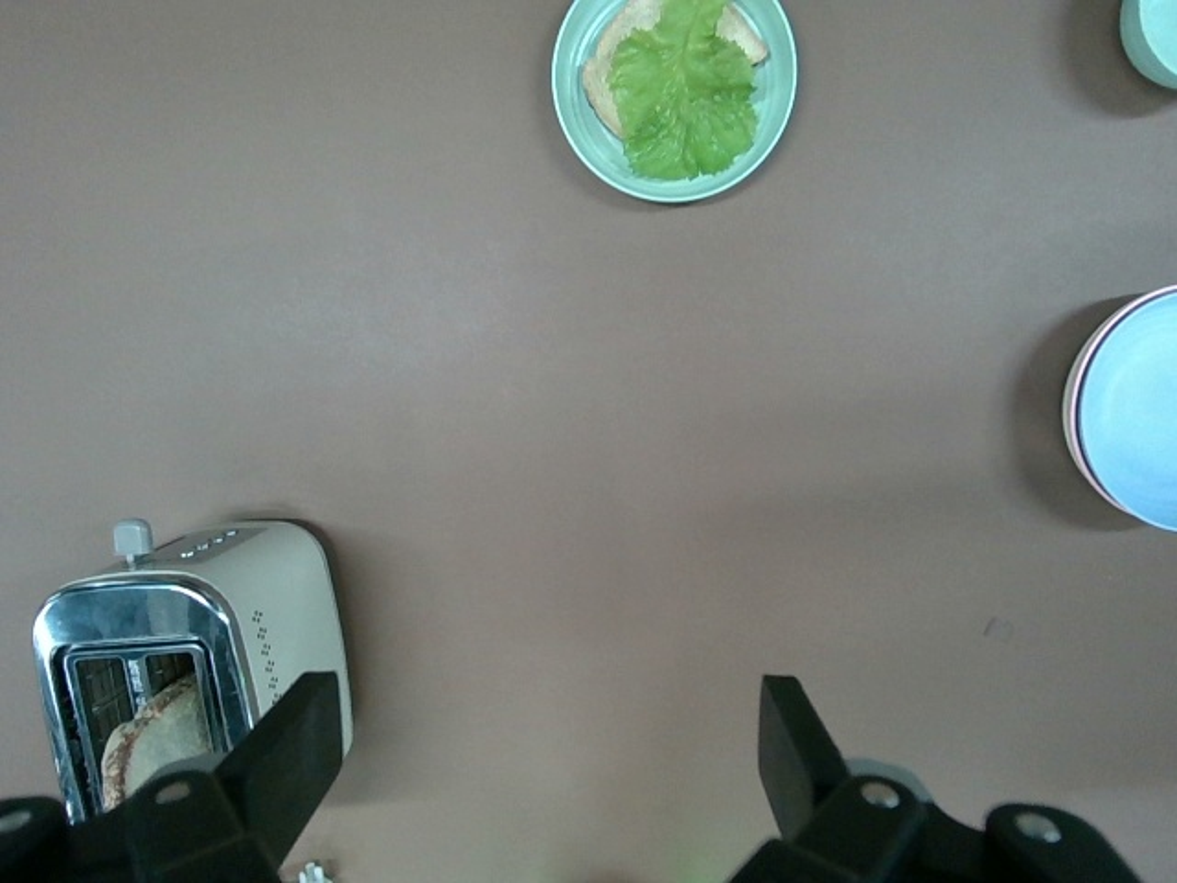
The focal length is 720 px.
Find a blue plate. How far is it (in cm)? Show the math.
Location: (1141, 414)
Edge pixels: (1126, 306), (1126, 510)
Apparent size = 510 - 306 = 204 px
Actual size: about 16.7 cm
Distance = focal length * actual size / apparent size = 720 * 16.7 / 204 = 58.9 cm
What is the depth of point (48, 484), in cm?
66.3
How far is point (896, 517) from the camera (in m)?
0.639
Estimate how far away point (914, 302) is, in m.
0.612
